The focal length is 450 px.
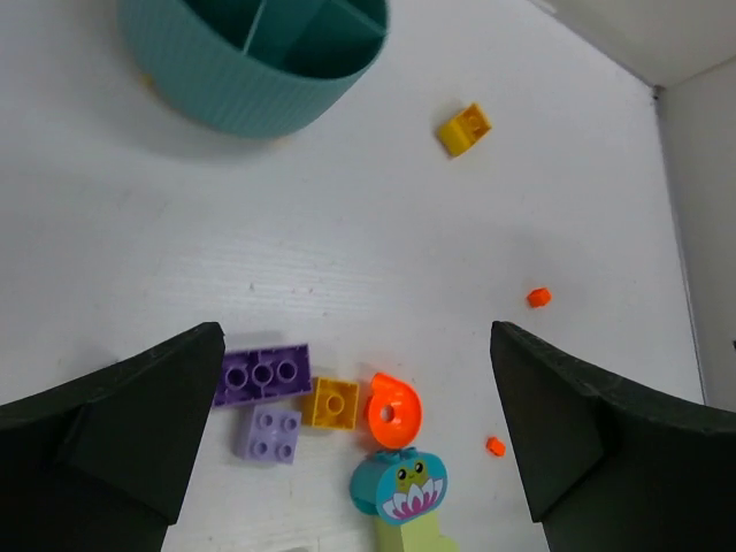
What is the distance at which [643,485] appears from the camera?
2.62 inches

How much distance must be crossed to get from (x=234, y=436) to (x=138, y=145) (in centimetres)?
19.0

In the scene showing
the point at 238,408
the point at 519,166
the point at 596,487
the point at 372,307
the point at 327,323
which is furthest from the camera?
the point at 519,166

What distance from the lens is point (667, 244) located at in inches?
26.76

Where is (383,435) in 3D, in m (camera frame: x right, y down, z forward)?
(0.009, 0.108, 0.317)

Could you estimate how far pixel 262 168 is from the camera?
1.057 feet

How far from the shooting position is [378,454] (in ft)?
1.049

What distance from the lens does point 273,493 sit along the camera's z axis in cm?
28.3

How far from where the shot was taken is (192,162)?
0.965 feet

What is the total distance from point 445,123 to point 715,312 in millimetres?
601

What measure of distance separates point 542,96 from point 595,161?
0.121 metres

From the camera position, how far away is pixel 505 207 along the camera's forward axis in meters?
0.471

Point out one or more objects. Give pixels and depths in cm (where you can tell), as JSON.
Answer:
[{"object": "lilac brick", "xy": [269, 434], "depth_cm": 26.9}, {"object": "purple brick", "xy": [265, 374], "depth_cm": 27.7}, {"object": "lime block", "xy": [414, 538]}, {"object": "yellow brick", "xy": [332, 404], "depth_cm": 30.1}, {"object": "orange ring", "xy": [393, 411]}]

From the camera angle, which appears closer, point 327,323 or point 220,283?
point 220,283

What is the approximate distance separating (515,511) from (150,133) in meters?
0.416

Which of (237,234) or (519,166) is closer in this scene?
(237,234)

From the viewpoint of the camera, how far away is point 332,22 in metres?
0.282

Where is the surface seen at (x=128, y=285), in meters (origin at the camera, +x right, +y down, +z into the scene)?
(-0.141, 0.002, 0.259)
